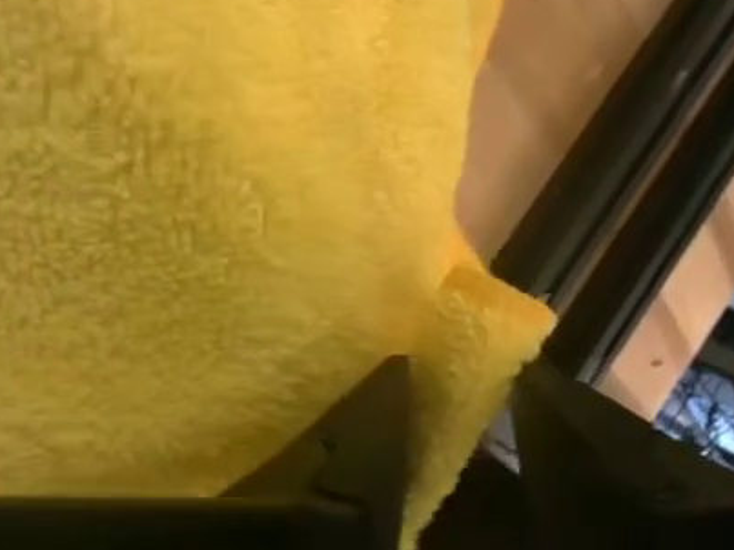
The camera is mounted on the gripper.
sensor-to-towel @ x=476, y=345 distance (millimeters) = 103
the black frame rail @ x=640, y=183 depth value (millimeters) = 210
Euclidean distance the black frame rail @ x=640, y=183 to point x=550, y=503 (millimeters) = 161
